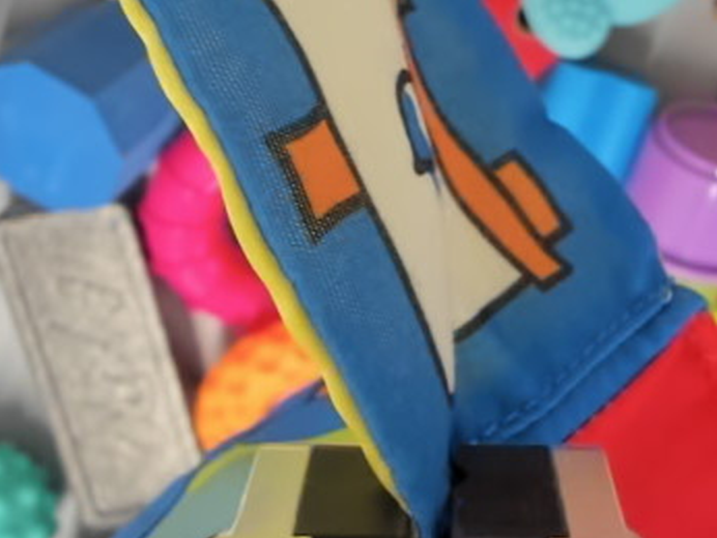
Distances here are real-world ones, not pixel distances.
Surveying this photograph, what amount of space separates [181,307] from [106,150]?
3.29 inches

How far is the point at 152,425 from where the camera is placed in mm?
399

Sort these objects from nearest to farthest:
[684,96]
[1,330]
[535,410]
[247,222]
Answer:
[247,222] → [535,410] → [684,96] → [1,330]

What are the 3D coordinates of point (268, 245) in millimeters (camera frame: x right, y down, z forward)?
(-9, -2, 101)

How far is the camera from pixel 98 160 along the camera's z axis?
331mm

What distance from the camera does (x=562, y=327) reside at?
0.487 feet

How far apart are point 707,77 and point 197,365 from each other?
21.5 cm

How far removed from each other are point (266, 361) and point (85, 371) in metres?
0.072

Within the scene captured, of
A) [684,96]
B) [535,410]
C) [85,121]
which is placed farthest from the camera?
[684,96]

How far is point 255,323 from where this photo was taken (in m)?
0.378

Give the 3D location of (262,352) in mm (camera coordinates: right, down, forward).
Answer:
(-33, 28, 365)

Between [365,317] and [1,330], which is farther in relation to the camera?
[1,330]

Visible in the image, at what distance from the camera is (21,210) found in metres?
0.378

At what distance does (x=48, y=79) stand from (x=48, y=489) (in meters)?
0.176

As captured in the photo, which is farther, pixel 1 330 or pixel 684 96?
pixel 1 330

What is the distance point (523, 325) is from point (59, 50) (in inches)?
8.98

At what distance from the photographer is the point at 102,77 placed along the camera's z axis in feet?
1.063

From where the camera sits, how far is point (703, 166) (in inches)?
12.45

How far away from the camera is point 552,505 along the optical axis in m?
0.108

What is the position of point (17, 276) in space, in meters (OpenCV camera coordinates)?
(-0.118, 0.002, 0.380)

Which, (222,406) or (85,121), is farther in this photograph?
(222,406)

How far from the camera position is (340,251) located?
10.7 cm

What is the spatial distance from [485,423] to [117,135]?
8.54 inches
